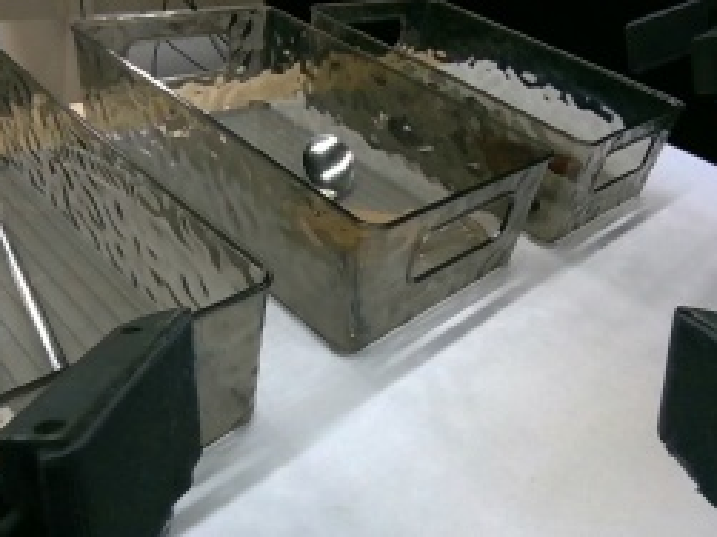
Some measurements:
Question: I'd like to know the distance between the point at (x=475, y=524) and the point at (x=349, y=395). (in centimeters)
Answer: roughly 7.9 cm

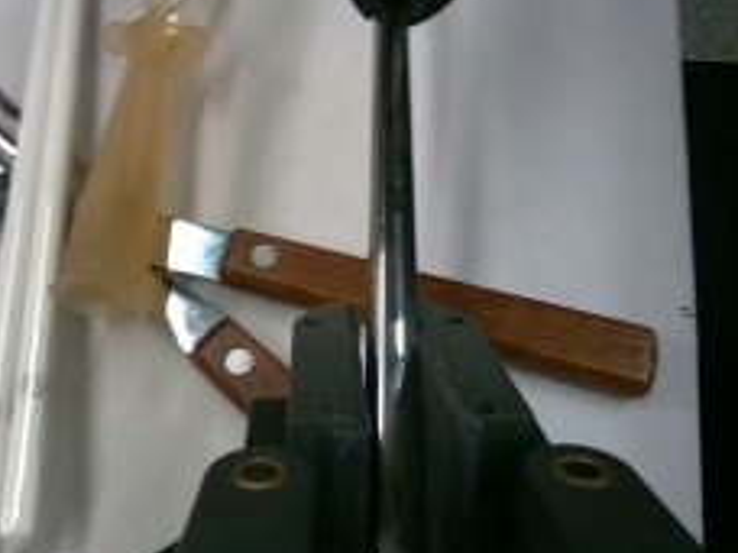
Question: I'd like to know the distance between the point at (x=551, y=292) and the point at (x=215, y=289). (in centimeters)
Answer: roughly 8.0 cm

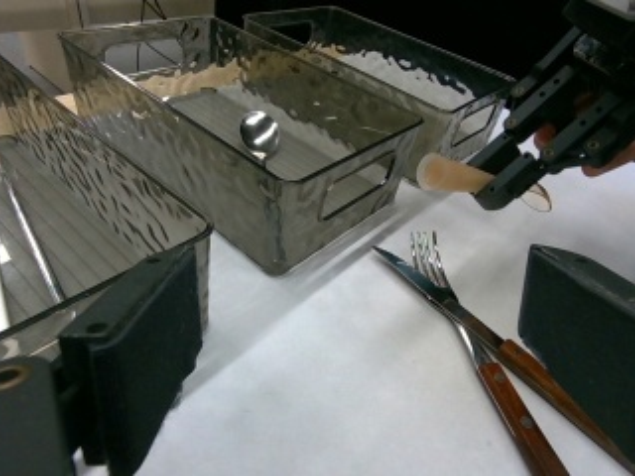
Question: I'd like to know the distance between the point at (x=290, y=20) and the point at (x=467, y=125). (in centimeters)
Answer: roughly 26.5 cm

